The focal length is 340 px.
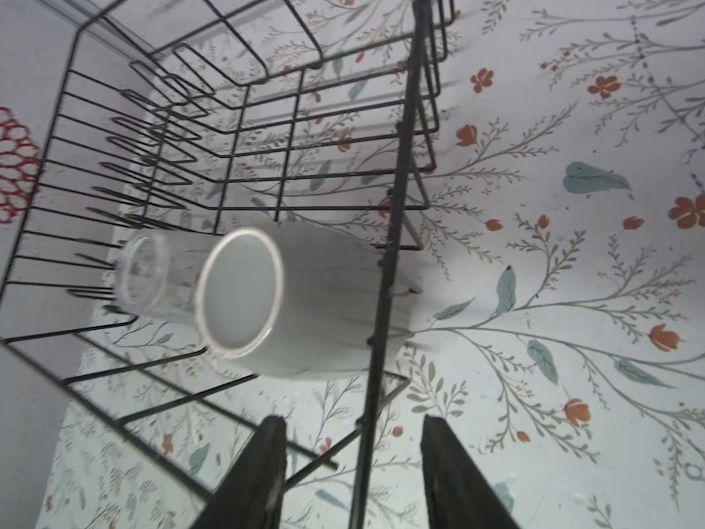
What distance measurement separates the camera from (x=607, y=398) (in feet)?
0.582

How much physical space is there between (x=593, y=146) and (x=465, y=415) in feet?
0.546

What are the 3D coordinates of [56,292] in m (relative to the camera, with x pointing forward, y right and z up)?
(0.508, -0.434, -0.036)

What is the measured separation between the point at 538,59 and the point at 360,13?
0.177 metres

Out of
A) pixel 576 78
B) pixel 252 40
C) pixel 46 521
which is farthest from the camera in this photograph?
pixel 46 521

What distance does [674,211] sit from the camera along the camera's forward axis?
0.173 m

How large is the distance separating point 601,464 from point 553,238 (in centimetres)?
10.9

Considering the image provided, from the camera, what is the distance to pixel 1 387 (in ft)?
1.548

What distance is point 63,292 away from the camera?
0.516 metres

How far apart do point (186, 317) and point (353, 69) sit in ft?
0.794

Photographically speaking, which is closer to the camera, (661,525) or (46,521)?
(661,525)

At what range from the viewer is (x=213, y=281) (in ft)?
0.516

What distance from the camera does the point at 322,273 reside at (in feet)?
0.499

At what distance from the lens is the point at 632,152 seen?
18.6cm

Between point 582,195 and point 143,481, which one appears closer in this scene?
point 582,195

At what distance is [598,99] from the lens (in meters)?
0.198

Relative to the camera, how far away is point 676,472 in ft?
0.528

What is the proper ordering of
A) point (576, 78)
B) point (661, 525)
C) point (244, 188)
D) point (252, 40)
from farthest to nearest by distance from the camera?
point (252, 40) > point (244, 188) > point (576, 78) > point (661, 525)

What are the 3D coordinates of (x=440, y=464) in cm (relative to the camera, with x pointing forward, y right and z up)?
(7.9, 1.9, -4.1)

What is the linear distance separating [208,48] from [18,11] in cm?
25.5

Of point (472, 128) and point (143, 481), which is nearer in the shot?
point (472, 128)

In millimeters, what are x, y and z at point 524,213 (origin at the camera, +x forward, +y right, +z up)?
(210, 106, 30)

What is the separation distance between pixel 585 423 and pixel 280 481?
0.165 m
